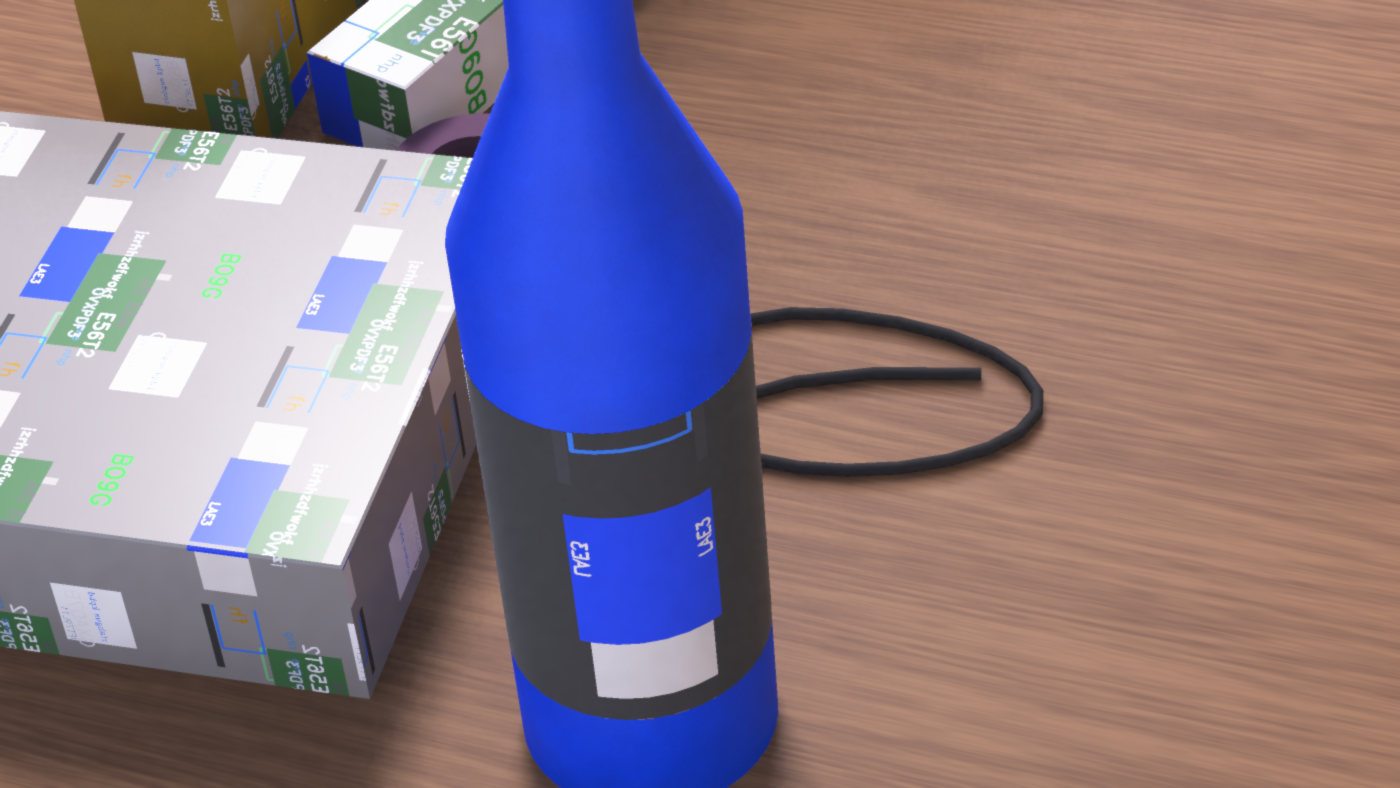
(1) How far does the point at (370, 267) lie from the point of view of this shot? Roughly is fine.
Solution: The camera is 941 millimeters from the point at (370, 267).
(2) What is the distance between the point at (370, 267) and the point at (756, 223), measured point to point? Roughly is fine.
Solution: 158 millimeters or so.
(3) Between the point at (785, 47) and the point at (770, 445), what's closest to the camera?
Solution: The point at (770, 445) is closest.
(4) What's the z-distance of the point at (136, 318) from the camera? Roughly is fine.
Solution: It's 931 millimeters away.
